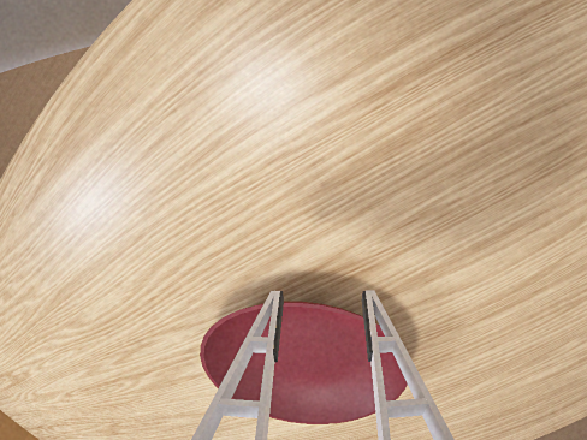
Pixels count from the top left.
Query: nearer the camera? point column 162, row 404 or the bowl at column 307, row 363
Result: bowl at column 307, row 363
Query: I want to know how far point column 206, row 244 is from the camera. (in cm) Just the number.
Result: 22.1
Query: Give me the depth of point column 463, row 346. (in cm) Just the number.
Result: 24.4
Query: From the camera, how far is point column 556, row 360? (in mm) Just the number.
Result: 246
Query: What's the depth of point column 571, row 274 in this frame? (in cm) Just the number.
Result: 19.9
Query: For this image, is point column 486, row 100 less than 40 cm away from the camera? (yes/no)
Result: Yes
